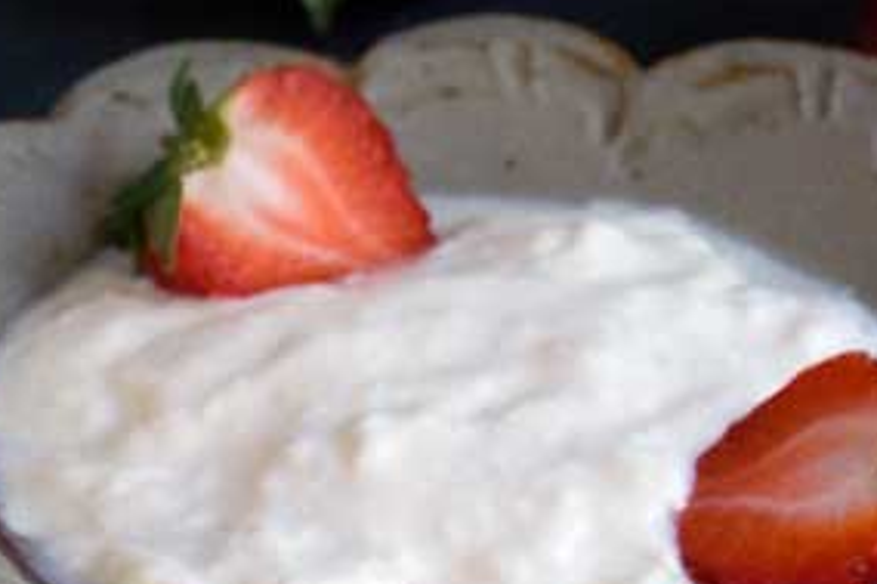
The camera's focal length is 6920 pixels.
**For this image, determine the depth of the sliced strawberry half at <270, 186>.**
668mm

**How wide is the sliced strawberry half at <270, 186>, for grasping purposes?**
20mm

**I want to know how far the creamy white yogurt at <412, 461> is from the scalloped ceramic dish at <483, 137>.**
65mm

